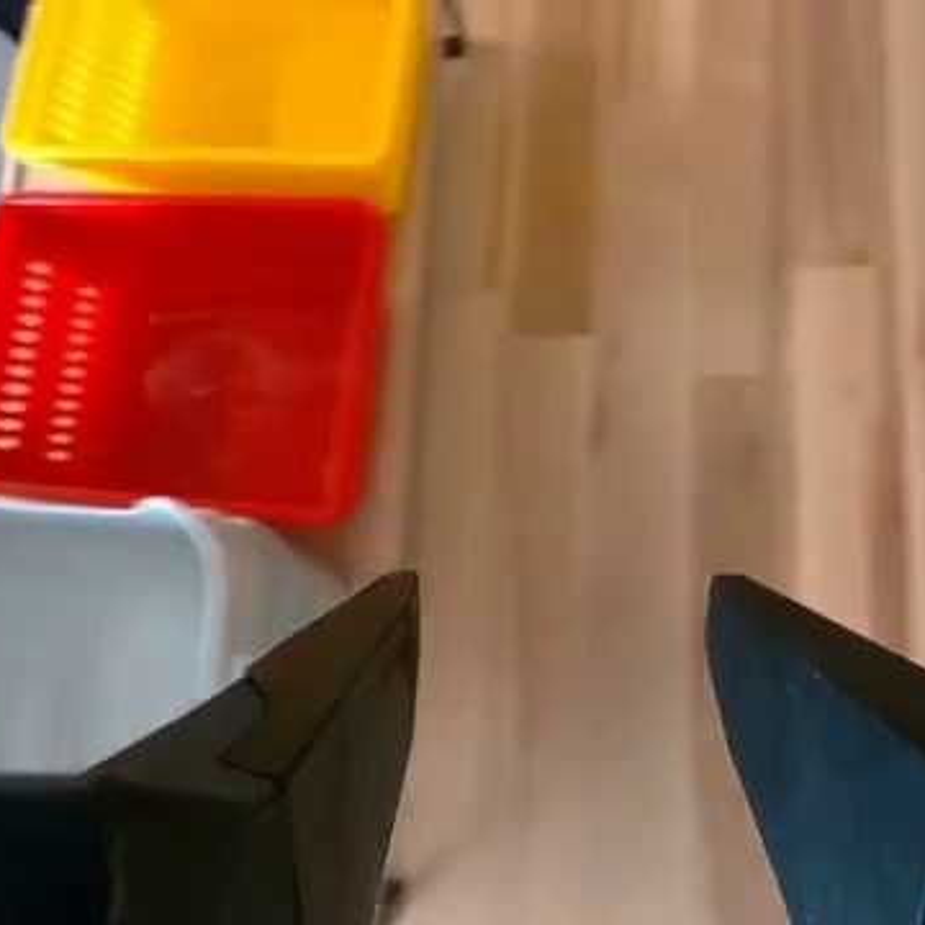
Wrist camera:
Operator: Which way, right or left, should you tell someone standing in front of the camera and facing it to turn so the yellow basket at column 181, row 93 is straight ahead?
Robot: right
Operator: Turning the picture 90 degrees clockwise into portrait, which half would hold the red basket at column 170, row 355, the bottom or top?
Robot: top
